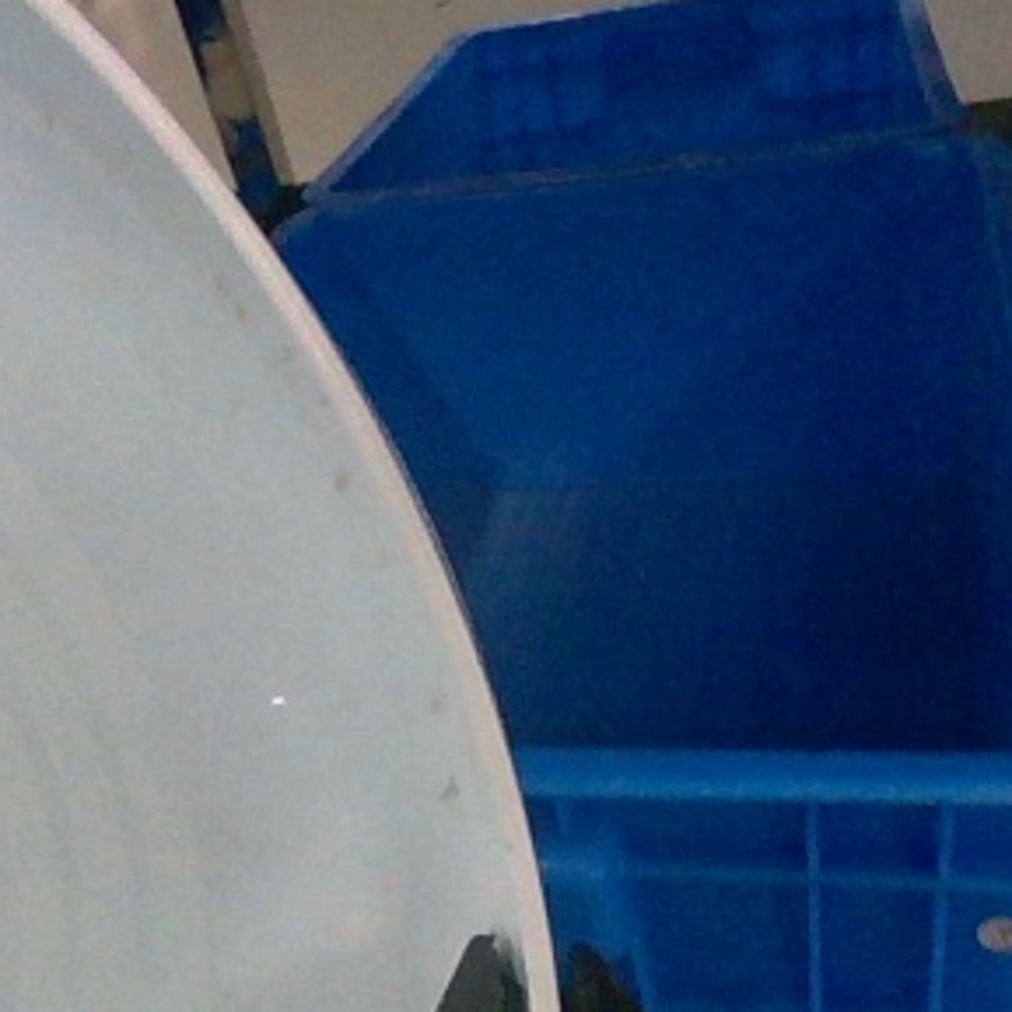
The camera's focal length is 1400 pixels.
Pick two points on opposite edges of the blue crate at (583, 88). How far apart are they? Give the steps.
Physical size ≈ 33.1 cm
Edges: (387, 113), (936, 45)
Size in pixels = √((936 − 387)² + (113 − 45)²) = 553 px
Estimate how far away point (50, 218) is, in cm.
9.5
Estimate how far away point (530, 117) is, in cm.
106.0
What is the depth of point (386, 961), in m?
0.100
